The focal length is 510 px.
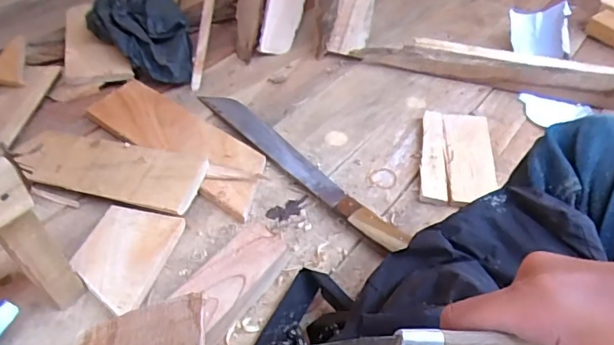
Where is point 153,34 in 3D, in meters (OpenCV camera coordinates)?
(-0.240, -0.215, 0.796)

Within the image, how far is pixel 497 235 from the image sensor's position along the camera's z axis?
15.56 inches

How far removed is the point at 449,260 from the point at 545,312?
17.9cm

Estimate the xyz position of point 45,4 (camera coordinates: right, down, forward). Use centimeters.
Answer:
(-50.2, -32.2, 98.0)

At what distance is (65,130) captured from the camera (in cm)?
71.6

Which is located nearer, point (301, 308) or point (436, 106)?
point (301, 308)

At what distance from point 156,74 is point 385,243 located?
443mm

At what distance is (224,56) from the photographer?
0.889 meters

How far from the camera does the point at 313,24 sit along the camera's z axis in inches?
37.33

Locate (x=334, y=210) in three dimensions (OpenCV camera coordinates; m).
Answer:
(0.034, 0.047, 0.622)

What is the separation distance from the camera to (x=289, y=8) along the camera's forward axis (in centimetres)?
90.2

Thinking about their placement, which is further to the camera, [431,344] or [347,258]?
[347,258]

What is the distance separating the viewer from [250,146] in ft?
2.301

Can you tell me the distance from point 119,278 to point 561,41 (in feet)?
2.605

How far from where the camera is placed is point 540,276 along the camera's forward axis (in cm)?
21.5

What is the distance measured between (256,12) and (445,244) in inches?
23.42

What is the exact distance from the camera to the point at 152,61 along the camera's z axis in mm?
773

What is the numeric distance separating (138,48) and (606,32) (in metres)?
0.853

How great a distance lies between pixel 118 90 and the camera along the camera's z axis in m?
0.776

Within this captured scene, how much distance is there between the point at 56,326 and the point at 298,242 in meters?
0.266

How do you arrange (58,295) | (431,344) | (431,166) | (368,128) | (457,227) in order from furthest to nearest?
1. (368,128)
2. (431,166)
3. (58,295)
4. (457,227)
5. (431,344)

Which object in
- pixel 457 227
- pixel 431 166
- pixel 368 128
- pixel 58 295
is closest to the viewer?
pixel 457 227

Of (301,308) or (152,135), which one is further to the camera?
(152,135)
